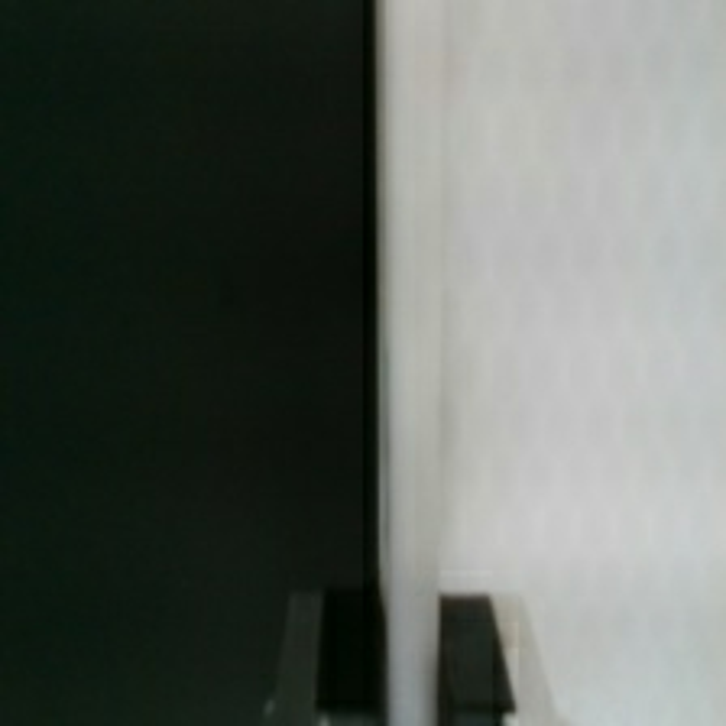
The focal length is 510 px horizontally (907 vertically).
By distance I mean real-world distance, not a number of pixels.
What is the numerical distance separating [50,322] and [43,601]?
36mm

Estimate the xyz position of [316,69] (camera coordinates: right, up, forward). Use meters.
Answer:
(-0.010, 0.030, 0.095)

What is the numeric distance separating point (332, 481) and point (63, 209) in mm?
61

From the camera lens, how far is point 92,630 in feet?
0.371

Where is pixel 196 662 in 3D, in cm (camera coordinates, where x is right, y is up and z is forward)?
(-3.8, -3.8, 11.3)

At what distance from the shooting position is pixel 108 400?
10.5 centimetres

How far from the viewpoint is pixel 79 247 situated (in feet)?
0.333

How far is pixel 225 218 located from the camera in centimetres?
9.9

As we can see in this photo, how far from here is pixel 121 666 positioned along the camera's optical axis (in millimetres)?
114

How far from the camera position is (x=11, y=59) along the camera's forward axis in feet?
0.318

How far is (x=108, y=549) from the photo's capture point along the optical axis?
11.0cm

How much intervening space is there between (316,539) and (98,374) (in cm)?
4.8

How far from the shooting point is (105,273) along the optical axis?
102 mm

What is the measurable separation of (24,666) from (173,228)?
69 mm

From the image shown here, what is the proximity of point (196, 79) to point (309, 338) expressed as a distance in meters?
0.034

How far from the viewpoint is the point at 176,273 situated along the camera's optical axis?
0.332 feet

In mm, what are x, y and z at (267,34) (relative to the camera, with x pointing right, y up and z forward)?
(-19, 34, 95)
